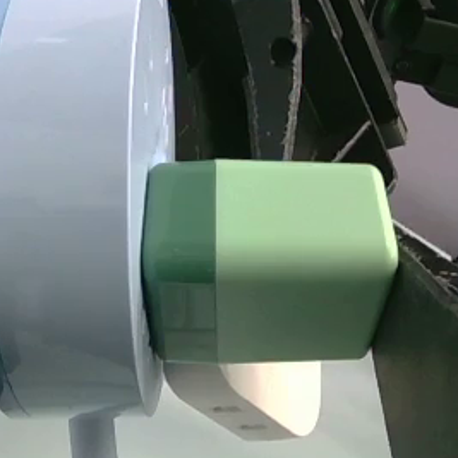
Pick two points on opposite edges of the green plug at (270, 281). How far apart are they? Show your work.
True span ≈ 3.8 cm
Edge pixels: (270, 162), (270, 361)
Span in pixels = 361 - 162 = 199 px
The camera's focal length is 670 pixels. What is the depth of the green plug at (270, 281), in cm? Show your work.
Distance = focal length · true span / span in pixels = 670 · 3.8 / 199 = 12.8 cm
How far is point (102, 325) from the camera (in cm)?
10.9
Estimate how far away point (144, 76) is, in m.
0.12
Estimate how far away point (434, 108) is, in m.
0.77
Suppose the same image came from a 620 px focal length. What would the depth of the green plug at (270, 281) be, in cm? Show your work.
Distance = focal length · true span / span in pixels = 620 · 3.8 / 199 = 11.8 cm
